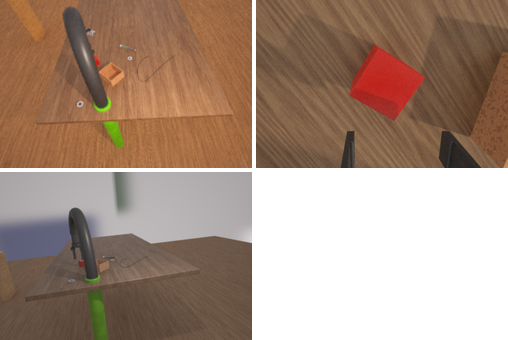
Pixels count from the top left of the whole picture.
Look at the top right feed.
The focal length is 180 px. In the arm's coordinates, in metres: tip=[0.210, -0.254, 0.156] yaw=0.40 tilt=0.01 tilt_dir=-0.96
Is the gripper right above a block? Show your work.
Block: at (385, 83)
Spot straight below the gripper: (386, 109)
Gap right in the picture ~ -0.008 m
Gap up in the picture ~ 0.043 m
Picture right, in the arm's axes = (cos(yaw), sin(yaw)) = (cos(0.40), sin(0.40)) = (0.921, 0.389)
Picture up, in the arm's axes = (-sin(yaw), cos(yaw)) = (-0.389, 0.921)
Move = gap right * picture right + gap up * picture up = -0.008 * (0.921, 0.389) + 0.043 * (-0.389, 0.921) = (-0.024, 0.036) m
Goal = tip + move = (0.210, -0.254) + (-0.024, 0.036) = (0.186, -0.218) m
Length of the move = sqrt((-0.024)**2 + 0.036**2) = 0.043 m
Lined up (within 0.02 m)? 0.043 >= 0.02, so no
